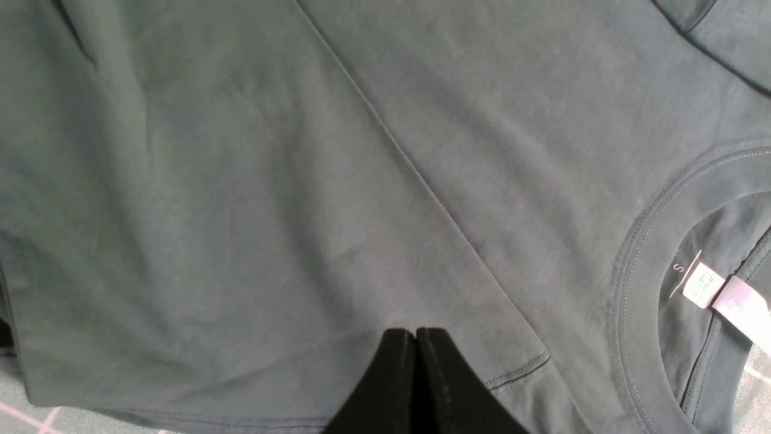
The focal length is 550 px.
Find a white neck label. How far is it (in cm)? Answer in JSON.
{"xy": [716, 289], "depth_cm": 29.5}
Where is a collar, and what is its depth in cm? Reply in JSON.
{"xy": [638, 241], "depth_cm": 28.9}
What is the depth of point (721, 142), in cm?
29.3
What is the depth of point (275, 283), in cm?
26.5
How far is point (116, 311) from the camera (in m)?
0.25
